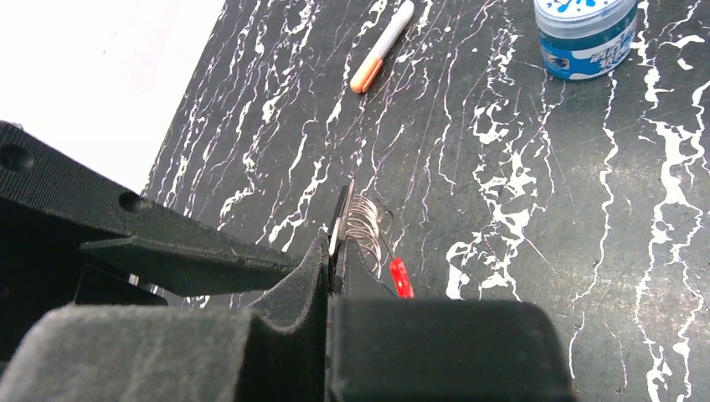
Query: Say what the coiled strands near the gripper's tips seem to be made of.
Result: Metal wire
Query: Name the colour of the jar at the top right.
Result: Blue
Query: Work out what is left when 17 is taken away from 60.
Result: Taking 17 away from 60 leaves 43.
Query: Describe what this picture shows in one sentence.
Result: A dark gripper holds something thin with coiled wire and a red piece above a black, white-veined surface, with a marker and a blue jar further back.
Query: Distance of pixel x=408, y=370 from the lens in centimetres? Just the number.
Result: 3.0
Query: What is the depth value of the blue tin at x=586, y=38 in centimetres? Just the number.
Result: 25.4
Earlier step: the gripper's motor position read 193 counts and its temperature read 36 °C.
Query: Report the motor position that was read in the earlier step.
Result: 193 counts
Query: depth of pixel x=313, y=83
(in centimetres) Just the number.
Result: 47.9
